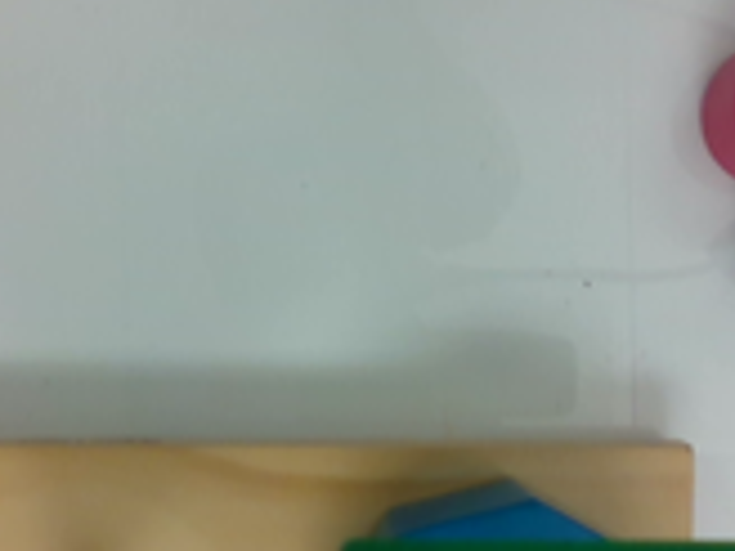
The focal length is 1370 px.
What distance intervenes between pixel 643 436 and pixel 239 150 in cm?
11.6

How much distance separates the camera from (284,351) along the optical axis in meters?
0.32

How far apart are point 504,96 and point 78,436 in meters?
0.13

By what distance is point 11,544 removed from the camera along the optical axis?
299 millimetres

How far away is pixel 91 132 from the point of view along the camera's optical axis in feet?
1.04

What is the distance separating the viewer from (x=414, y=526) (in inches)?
11.10

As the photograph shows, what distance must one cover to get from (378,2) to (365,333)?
7.7 cm

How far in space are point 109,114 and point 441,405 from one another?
0.10 m

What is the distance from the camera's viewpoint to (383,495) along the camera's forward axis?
305 mm

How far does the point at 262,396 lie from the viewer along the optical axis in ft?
1.05

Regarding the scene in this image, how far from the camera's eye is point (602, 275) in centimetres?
32.5

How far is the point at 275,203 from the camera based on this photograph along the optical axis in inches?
12.61

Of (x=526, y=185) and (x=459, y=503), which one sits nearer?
(x=459, y=503)

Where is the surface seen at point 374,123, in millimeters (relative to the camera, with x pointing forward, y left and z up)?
(322, -2, 35)

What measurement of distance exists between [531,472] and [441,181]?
0.07 meters

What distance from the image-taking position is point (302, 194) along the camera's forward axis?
12.62 inches

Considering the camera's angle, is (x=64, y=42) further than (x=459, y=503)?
Yes

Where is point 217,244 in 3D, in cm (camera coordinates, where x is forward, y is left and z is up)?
(31.9, 3.5, 0.7)

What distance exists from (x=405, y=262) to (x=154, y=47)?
0.251ft

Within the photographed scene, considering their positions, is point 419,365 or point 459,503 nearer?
point 459,503

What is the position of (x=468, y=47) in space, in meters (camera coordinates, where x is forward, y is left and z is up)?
(0.323, -0.023, 0.053)
